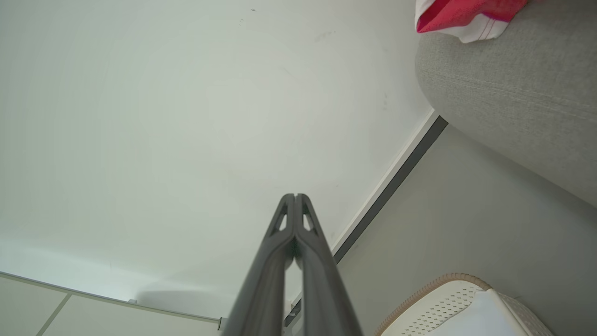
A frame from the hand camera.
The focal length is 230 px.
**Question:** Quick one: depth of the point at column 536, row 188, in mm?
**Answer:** 409 mm

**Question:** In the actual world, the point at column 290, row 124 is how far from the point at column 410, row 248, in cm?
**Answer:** 48.2 cm

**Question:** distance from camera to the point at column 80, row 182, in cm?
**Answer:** 67.2 cm

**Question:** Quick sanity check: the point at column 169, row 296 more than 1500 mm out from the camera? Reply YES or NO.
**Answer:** NO

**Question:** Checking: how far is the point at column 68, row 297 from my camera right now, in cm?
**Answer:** 72.1 cm

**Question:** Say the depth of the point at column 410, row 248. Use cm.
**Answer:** 64.4 cm

